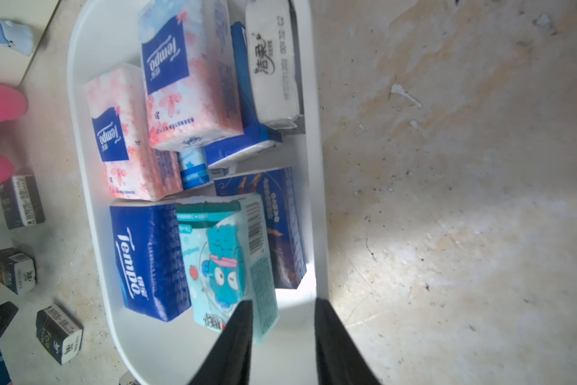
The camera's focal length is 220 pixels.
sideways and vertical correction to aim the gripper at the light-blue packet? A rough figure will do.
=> 26 mm left, 6 mm up
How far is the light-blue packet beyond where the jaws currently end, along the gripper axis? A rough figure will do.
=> ~23 mm
